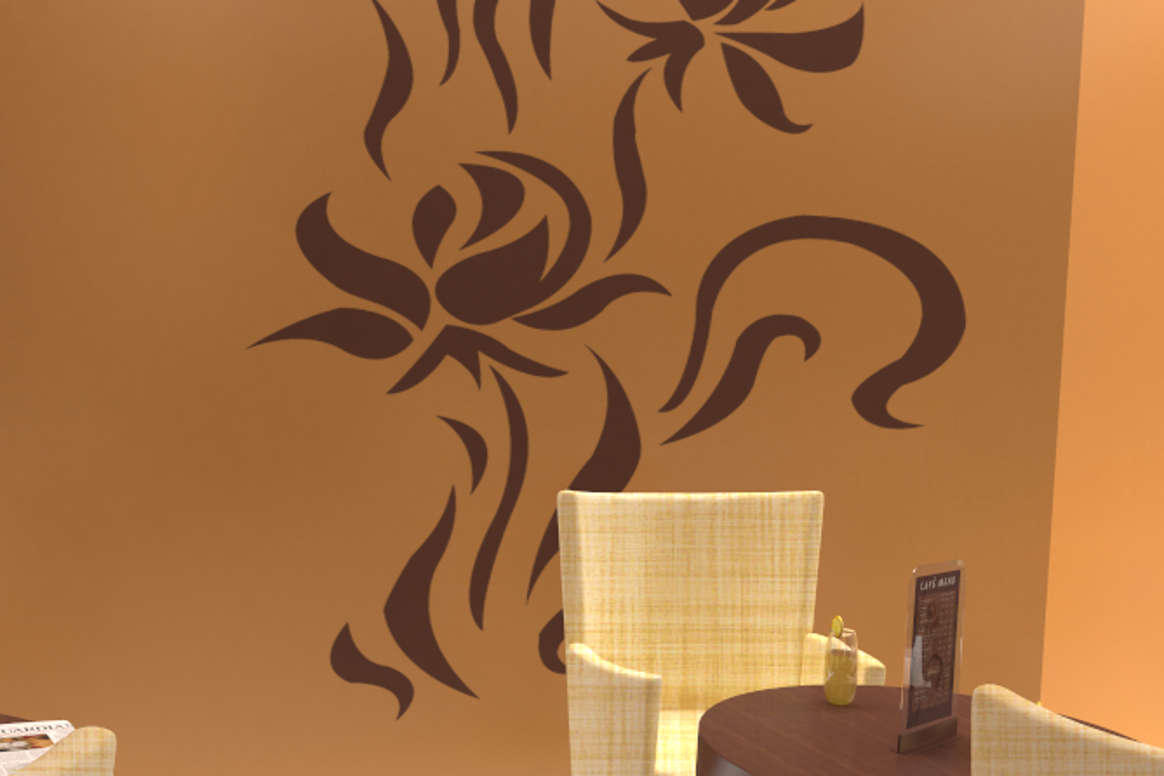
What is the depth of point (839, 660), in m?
3.079
